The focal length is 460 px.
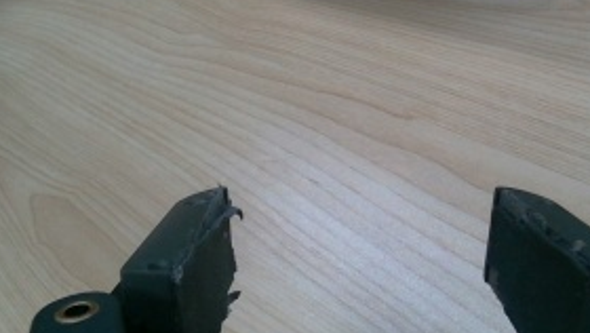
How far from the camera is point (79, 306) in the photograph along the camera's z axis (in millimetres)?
69

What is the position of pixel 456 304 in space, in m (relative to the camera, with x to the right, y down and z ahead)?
(0.054, 0.046, 0.146)

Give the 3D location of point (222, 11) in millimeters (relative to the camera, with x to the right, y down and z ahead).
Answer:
(-45, -96, 295)

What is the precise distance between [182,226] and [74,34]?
30.0 centimetres

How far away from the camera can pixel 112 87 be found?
0.280 m

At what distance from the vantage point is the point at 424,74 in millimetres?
212

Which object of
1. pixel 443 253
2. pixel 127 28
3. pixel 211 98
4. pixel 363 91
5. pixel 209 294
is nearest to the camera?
pixel 209 294

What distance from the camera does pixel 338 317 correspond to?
156mm

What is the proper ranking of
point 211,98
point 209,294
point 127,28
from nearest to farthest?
point 209,294
point 211,98
point 127,28

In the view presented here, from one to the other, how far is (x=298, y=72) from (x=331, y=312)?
0.422 ft

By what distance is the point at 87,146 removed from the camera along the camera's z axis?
0.834ft

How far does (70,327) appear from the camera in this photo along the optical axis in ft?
0.210

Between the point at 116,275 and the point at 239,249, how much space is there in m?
0.056

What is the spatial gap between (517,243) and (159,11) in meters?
0.293

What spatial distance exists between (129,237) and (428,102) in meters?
0.146

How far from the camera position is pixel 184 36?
29.0cm

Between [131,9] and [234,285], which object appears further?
[131,9]

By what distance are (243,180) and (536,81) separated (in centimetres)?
13.3

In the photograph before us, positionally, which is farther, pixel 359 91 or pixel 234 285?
pixel 359 91

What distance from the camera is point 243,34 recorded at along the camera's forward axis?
0.897 feet

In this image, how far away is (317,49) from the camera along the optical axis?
9.67 inches

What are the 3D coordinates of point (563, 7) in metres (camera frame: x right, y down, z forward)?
(0.127, -0.075, 0.212)
